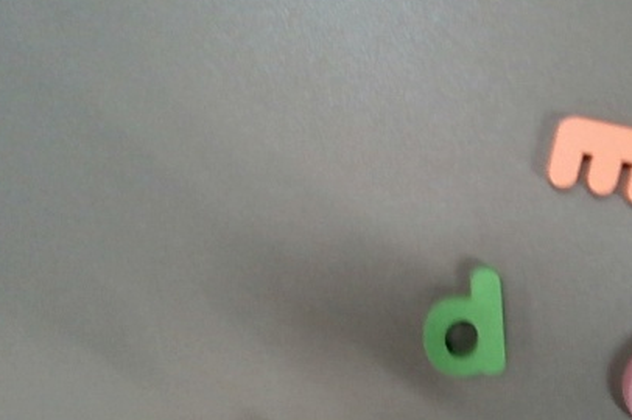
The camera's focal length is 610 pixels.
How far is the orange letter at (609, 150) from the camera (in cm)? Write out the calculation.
True span ~ 2.1 cm
Endpoints: (599, 195), (616, 124)
Apparent span = sqrt((616 - 599)**2 + (195 - 124)**2) = 73 px
Distance = focal length * true span / apparent span = 610 * 2.1 / 73 = 17.5 cm
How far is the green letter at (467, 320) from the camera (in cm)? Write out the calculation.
True span ~ 2.3 cm
Endpoints: (426, 323), (502, 319)
Apparent span = sqrt((502 - 426)**2 + (323 - 319)**2) = 76 px
Distance = focal length * true span / apparent span = 610 * 2.3 / 76 = 18.5 cm
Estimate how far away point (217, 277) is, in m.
0.192
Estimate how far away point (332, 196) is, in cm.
18.6
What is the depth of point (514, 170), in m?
0.182
